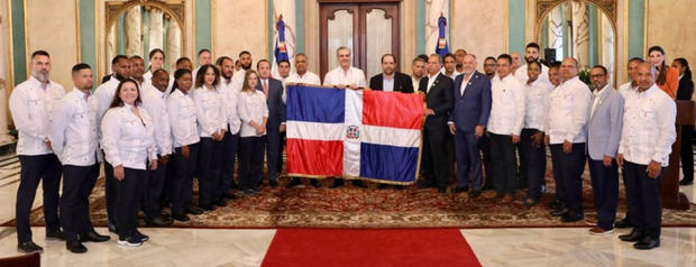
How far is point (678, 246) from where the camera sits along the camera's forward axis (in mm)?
4711

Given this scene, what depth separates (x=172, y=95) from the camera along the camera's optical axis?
5418mm

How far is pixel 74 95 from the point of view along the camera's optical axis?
4.54m

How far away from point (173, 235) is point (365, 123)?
2.75m

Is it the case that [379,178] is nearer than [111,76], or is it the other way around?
[111,76]

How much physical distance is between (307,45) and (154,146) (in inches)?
294

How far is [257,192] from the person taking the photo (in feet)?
22.7

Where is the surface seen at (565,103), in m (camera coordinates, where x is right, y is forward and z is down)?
(1.77, 5.32, -0.24)

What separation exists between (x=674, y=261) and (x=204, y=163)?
3.86 m

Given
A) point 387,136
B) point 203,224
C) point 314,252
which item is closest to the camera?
point 314,252

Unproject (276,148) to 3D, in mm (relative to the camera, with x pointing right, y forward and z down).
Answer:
(-788, 7219, 168)

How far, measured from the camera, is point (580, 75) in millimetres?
12758

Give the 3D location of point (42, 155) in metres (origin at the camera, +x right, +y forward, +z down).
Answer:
(-2.17, 4.62, 0.16)

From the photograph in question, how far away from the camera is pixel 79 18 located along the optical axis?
12.1 metres

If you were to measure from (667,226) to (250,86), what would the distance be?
4020mm

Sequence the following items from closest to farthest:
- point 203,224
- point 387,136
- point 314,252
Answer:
1. point 314,252
2. point 203,224
3. point 387,136

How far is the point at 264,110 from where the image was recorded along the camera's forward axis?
6781 mm

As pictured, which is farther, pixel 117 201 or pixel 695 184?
pixel 695 184

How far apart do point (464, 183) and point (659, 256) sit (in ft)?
8.70

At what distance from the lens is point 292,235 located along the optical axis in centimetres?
513

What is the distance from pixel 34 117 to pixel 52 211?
0.81 m

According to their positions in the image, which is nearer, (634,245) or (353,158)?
(634,245)

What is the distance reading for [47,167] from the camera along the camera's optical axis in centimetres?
476
